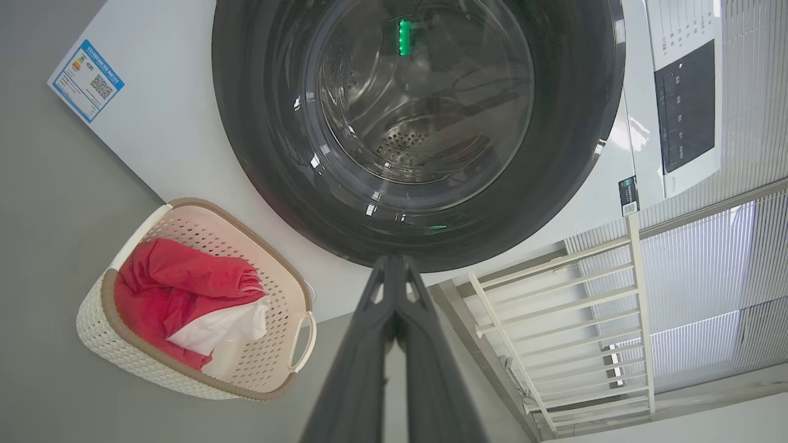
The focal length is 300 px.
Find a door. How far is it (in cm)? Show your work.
Pixel: (258, 123)
Opposite edges: (228, 136), (607, 136)
Apparent span = 607 - 228 = 379 px
Real span: about 47.1 cm
Depth = focal length * real span / apparent span = 300 * 47.1 / 379 = 37.3 cm
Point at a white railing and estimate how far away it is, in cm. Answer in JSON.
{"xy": [564, 303], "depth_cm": 137.1}
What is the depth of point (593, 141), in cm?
35.2
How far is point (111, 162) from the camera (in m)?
0.452
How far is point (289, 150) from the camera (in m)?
0.404
